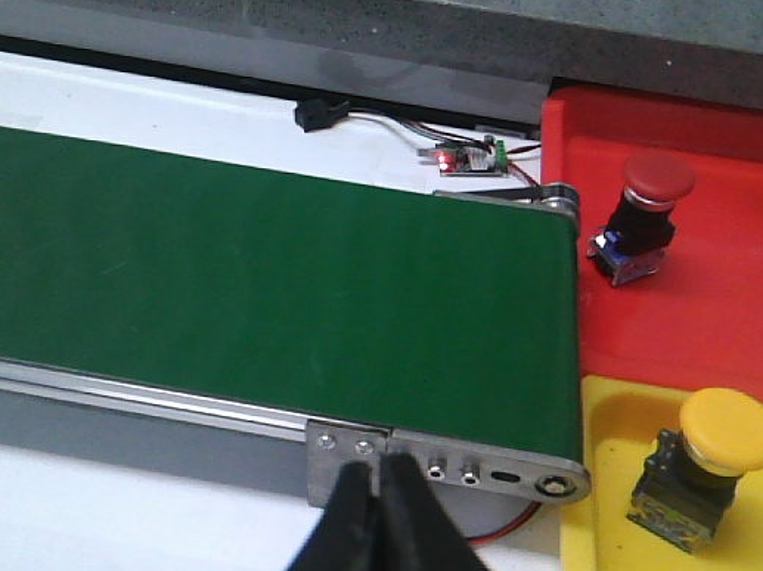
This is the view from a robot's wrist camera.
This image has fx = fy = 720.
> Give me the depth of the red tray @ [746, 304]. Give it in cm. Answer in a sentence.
The red tray @ [746, 304] appears at a camera distance of 43.5 cm.
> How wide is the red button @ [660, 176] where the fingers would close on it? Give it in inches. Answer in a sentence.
The true width of the red button @ [660, 176] is 1.4 in.
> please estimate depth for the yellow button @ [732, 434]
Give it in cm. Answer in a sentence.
From where the picture was taken, the yellow button @ [732, 434] is about 28.6 cm away.
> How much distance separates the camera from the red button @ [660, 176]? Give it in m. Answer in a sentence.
The estimated depth of the red button @ [660, 176] from the camera is 0.389 m.
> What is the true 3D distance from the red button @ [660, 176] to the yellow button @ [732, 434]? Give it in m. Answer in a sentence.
The distance of the red button @ [660, 176] from the yellow button @ [732, 434] is about 0.160 m.
